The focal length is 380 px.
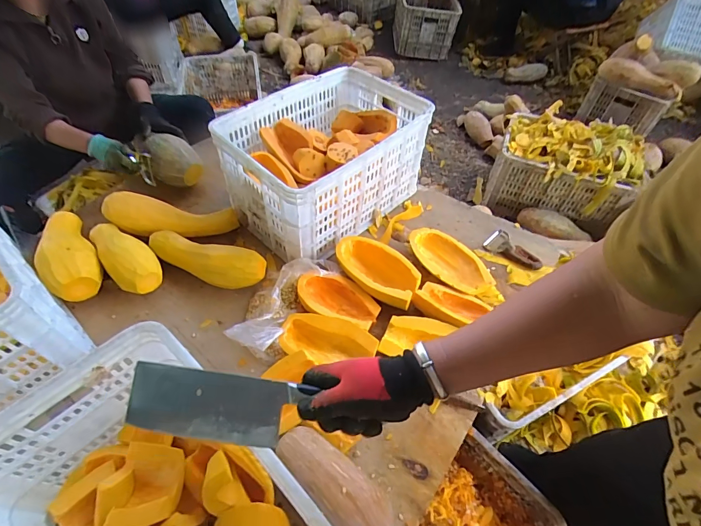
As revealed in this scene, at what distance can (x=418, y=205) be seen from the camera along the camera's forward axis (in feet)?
4.22

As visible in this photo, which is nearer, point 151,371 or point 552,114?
point 151,371

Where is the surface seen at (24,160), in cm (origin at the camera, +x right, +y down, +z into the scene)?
(-112.1, -35.3, 130.6)

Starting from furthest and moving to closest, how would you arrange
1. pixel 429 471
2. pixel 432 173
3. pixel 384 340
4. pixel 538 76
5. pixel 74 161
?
pixel 538 76
pixel 432 173
pixel 74 161
pixel 384 340
pixel 429 471

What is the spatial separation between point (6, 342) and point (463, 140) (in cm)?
214.9

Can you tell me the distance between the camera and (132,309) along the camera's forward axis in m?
1.01

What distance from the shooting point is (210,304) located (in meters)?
1.01

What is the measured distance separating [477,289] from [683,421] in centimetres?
76.4

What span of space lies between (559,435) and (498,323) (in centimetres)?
101.8

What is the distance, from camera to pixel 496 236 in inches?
45.97

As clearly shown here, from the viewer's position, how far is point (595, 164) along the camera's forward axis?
4.842ft

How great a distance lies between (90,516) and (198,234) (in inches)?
28.62

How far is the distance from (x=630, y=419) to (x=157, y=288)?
1446mm

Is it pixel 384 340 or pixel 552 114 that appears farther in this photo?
pixel 552 114

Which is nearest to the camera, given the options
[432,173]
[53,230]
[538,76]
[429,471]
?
[429,471]

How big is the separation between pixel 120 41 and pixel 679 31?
264.3 centimetres

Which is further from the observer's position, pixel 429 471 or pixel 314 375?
pixel 429 471

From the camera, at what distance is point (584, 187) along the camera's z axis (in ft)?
4.91

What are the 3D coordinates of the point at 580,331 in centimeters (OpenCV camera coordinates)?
(21.7, 6.4, 35.8)

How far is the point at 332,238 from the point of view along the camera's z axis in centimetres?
109.1

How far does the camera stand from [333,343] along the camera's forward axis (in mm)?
917

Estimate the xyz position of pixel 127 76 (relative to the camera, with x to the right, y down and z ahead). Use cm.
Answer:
(-75.7, -63.4, 129.4)

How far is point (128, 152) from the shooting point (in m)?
1.13
